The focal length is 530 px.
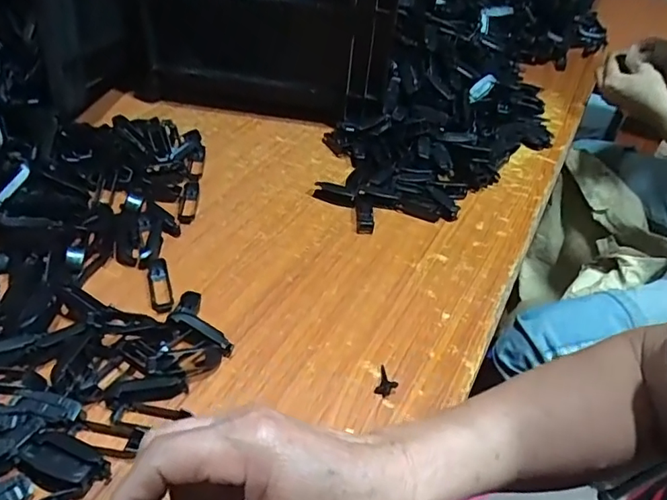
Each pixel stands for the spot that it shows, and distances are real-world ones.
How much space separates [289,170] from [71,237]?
24.6cm

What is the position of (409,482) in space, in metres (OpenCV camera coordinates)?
(0.036, 0.111, 0.250)

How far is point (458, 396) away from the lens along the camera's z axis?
407 mm

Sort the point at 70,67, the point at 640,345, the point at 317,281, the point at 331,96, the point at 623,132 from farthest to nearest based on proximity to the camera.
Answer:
the point at 623,132
the point at 331,96
the point at 70,67
the point at 317,281
the point at 640,345

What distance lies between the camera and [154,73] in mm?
671

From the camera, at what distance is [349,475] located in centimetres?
23.7

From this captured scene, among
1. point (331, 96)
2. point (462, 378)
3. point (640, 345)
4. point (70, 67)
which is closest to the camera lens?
point (640, 345)

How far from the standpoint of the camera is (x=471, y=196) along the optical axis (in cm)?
59.0

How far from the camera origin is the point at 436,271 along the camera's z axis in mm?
505

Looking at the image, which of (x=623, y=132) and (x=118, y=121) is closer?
(x=118, y=121)

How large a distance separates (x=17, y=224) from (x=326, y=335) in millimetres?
284

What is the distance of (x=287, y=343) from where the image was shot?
432 mm

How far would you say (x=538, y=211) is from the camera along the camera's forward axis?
585 mm

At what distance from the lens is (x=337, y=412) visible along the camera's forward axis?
0.39 meters

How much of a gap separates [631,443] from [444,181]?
0.34 meters

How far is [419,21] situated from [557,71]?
0.35 meters

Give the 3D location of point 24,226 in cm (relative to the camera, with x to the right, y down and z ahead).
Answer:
(-26.8, -2.0, 45.7)

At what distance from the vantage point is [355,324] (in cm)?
45.3

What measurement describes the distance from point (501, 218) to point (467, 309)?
0.15 m

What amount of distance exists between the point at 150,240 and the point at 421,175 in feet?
0.98

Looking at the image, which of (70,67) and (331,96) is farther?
(331,96)

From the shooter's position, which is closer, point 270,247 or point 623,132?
point 270,247

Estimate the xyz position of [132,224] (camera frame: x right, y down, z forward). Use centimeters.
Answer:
(-19.2, -2.5, 50.1)
